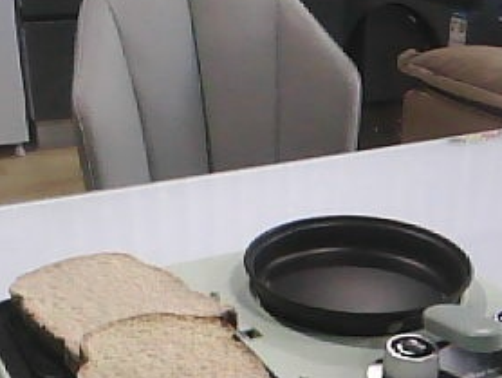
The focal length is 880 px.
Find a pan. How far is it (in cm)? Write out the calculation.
Pixel: (336, 274)
Opposite edges: (250, 275), (470, 275)
Size in the image = 470 - 250 = 220 px
Physical size: about 15.9 cm
Depth = focal length * physical size / size in the image = 880 * 15.9 / 220 = 63.6 cm
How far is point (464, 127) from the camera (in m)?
1.924
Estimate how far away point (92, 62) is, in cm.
134.1
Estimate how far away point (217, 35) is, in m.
1.479
